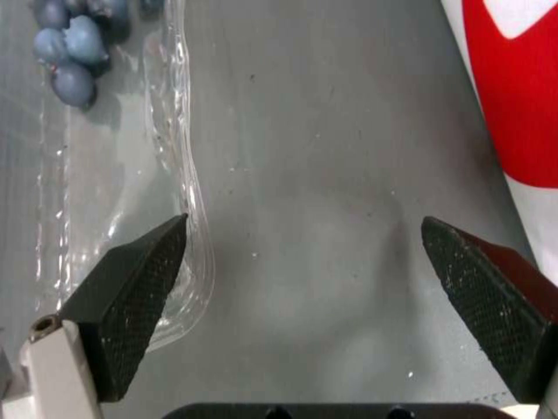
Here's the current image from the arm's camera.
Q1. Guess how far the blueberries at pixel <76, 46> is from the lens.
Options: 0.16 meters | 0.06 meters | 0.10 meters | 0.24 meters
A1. 0.16 meters

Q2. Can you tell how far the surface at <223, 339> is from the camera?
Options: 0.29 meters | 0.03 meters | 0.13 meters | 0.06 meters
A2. 0.13 meters

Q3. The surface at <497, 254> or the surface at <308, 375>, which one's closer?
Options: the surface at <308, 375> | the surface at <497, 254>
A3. the surface at <497, 254>

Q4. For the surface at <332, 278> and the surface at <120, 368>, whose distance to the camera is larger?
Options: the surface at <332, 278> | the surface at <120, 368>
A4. the surface at <332, 278>

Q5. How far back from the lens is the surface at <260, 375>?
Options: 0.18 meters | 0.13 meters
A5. 0.13 meters

